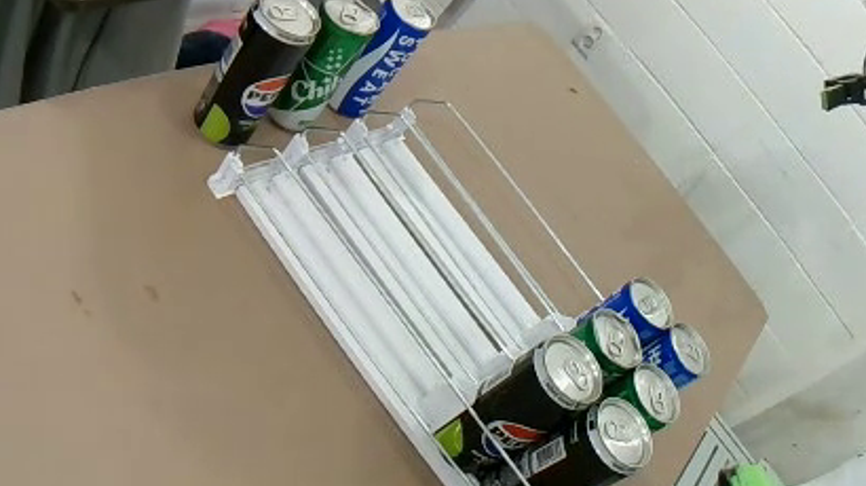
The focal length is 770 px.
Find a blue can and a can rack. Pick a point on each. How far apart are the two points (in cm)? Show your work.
Blue can: at (679, 351), depth ≈ 63.4 cm
Can rack: at (425, 307), depth ≈ 66.0 cm
Offset in the image plane ≈ 21.9 cm
Depth offset = 66.0 − 63.4 = 2.6 cm
Distance = √(offset in the image plane² + depth offset²) = √(21.9² + 2.6²) = 22.1 cm
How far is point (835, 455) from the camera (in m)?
2.173
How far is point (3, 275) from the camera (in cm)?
42.1
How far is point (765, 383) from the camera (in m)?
2.219
